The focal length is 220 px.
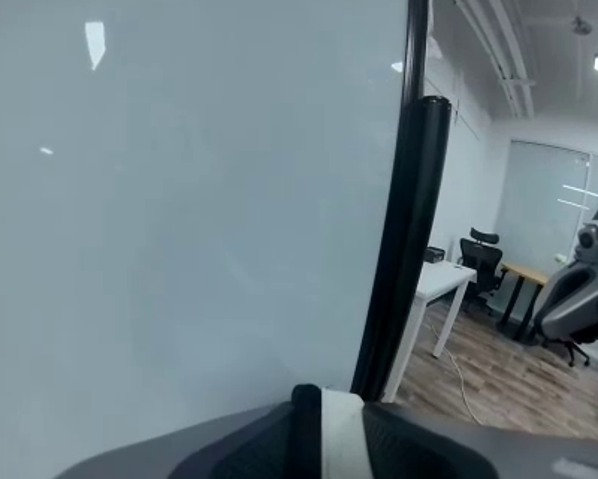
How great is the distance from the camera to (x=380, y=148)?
114 millimetres

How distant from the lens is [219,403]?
8.5 cm

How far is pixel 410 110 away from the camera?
0.392 ft

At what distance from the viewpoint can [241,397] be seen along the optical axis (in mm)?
93

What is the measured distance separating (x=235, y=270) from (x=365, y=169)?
0.078 meters

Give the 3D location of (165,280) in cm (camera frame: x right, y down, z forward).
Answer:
(-4.4, 1.2, 6.8)

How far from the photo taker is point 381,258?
0.135 m

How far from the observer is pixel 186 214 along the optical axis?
69mm

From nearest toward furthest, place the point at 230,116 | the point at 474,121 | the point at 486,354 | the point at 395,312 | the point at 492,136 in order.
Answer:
1. the point at 230,116
2. the point at 395,312
3. the point at 486,354
4. the point at 474,121
5. the point at 492,136

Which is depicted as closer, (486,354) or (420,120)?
(420,120)

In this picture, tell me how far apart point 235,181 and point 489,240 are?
2966mm

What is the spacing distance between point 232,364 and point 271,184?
0.076m

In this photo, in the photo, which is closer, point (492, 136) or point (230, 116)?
point (230, 116)

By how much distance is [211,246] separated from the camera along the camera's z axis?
76 millimetres

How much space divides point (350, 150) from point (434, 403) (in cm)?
164.4

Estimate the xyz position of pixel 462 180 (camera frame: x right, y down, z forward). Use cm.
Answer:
(178.8, -74.5, 219.5)

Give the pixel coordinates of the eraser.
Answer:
[346, 458]

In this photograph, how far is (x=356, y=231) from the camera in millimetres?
116
